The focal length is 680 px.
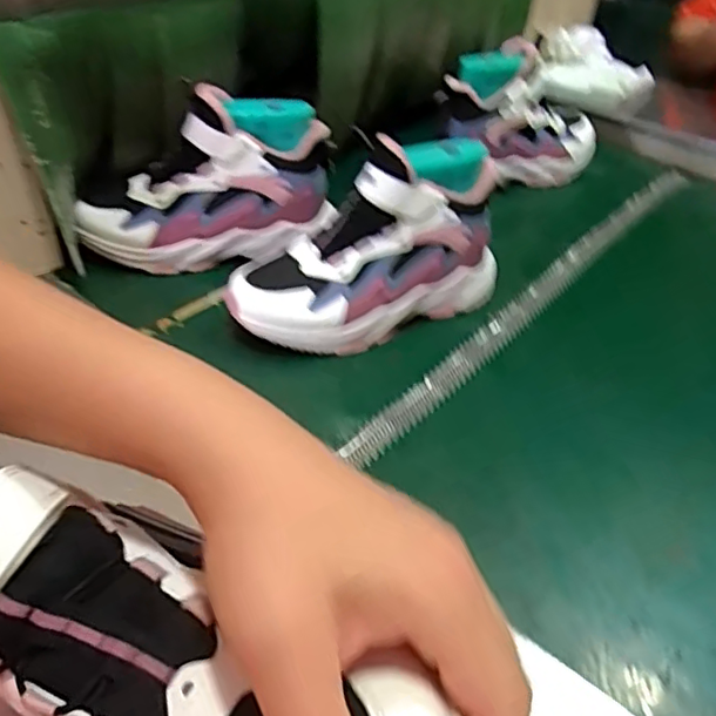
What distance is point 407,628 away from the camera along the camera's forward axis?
0.188m

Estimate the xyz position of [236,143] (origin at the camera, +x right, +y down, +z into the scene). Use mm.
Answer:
(-114, -201, 637)

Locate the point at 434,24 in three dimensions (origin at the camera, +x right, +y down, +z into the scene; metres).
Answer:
(0.097, -0.420, 0.855)

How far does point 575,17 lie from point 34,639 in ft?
4.237

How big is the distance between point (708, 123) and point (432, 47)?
591 millimetres

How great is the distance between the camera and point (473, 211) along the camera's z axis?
62.2 centimetres

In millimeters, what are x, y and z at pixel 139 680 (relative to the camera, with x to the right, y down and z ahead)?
(-67, 99, 208)

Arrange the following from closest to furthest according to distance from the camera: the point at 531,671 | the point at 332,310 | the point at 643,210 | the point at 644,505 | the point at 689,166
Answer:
the point at 531,671 < the point at 644,505 < the point at 332,310 < the point at 643,210 < the point at 689,166

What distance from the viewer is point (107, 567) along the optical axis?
22.7 cm

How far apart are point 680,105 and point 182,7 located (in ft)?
3.141

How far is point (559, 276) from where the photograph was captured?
2.356ft

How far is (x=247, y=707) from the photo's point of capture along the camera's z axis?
0.204 m

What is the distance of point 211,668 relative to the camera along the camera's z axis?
0.211 metres

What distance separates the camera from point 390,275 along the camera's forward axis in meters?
0.597

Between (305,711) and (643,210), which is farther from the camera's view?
(643,210)

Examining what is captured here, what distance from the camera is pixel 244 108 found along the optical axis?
24.98 inches

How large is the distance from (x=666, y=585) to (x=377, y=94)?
651 millimetres

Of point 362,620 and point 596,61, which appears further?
point 596,61

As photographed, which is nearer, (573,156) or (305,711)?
(305,711)

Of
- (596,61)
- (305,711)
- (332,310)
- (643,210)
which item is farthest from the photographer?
(596,61)

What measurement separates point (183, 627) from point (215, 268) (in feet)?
1.690

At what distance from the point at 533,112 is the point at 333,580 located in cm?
77.8

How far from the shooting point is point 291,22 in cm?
70.9
